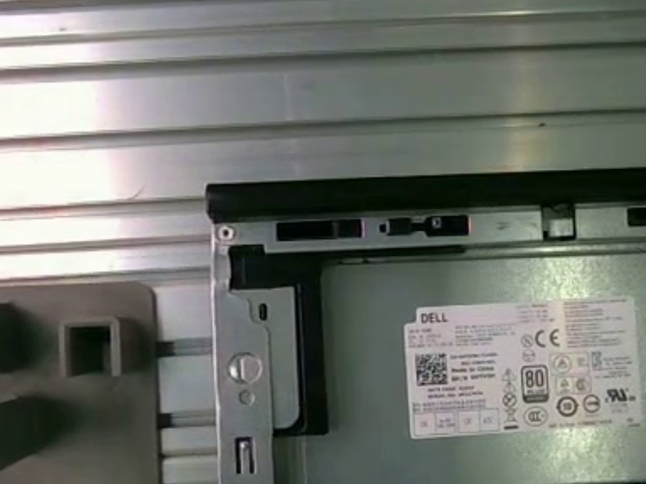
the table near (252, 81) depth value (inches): 15.2
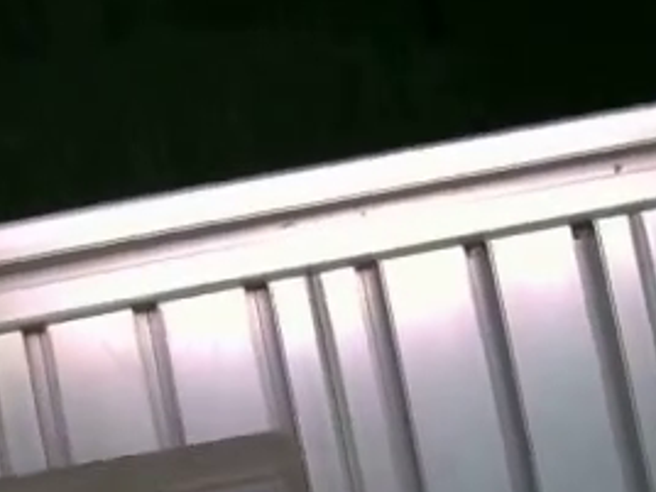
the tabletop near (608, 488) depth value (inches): 13.8
